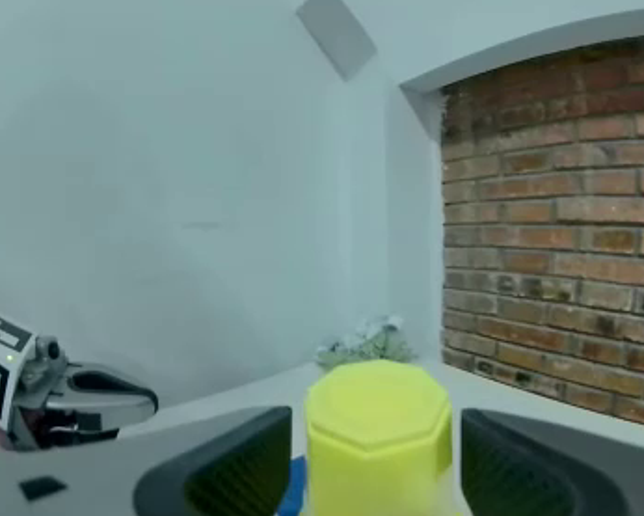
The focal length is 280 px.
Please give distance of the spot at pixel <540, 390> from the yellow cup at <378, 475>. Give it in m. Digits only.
0.704

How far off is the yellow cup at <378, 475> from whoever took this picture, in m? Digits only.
0.068

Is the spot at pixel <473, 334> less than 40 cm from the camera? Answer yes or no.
no

